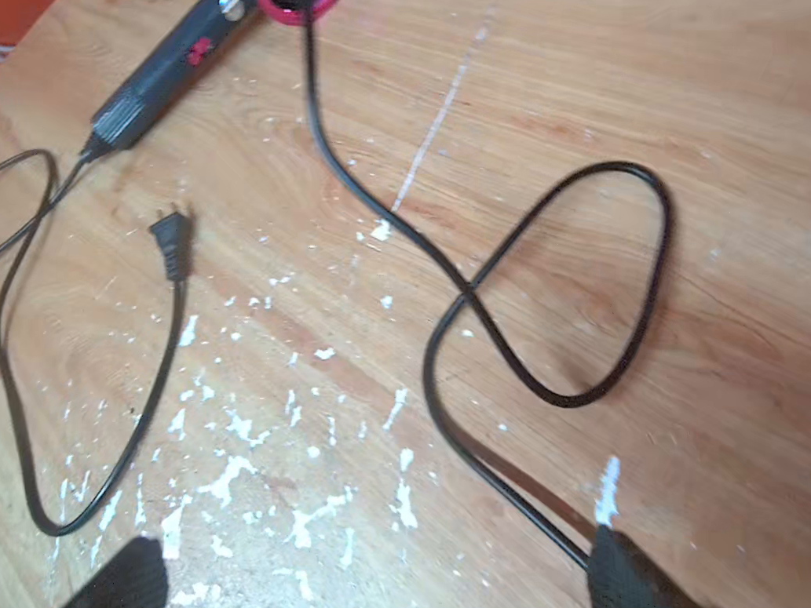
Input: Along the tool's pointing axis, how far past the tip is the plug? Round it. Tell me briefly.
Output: Still 11 inches.
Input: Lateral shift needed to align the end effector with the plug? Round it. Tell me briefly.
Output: 6 inches to the left, roughly.
